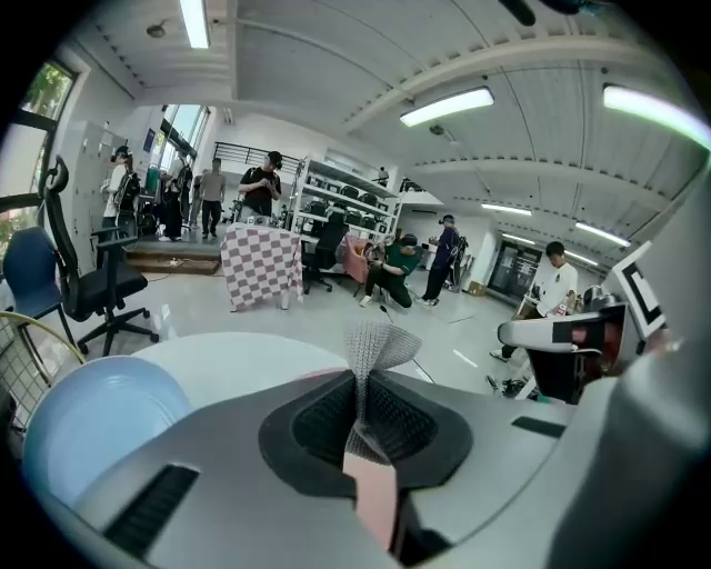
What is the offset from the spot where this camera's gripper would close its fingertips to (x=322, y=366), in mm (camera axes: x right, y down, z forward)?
(-69, 84, 165)

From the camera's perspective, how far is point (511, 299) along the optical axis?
5.208 meters

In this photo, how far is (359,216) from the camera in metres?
2.779

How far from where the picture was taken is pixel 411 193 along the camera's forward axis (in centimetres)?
518.1

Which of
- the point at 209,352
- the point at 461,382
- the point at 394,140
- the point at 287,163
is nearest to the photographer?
the point at 209,352

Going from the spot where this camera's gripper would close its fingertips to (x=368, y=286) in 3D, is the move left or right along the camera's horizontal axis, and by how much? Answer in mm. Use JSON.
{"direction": "right", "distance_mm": 131}

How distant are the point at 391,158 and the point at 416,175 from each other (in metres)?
0.797

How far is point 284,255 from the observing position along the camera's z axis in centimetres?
140.3

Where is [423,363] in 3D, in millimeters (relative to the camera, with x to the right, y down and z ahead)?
(590, 685, 1377)

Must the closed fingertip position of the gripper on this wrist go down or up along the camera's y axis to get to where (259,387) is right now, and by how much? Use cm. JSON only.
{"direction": "down", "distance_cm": 9.2}

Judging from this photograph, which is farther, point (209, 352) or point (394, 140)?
point (394, 140)

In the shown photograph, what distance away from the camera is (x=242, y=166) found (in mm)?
5101

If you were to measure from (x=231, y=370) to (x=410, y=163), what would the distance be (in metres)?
4.383

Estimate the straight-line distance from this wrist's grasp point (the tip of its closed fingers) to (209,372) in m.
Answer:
0.254

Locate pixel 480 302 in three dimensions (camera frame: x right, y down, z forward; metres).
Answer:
(3.534, 0.440, 4.228)

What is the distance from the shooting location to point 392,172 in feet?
10.649

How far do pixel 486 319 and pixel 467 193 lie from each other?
3.151 metres

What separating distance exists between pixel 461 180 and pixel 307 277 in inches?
152.10

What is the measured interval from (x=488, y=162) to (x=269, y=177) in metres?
3.435

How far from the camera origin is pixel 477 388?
3.794 ft

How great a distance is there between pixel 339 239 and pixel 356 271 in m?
0.528

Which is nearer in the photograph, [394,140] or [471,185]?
[394,140]

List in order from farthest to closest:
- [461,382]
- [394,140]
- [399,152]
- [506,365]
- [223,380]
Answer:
[399,152] → [394,140] → [506,365] → [461,382] → [223,380]

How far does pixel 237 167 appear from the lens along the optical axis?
5.012 metres

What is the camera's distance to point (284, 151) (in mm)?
5454

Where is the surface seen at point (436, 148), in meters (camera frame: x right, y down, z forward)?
(1.403, -2.508, 2.353)

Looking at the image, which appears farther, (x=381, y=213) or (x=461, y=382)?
(x=381, y=213)
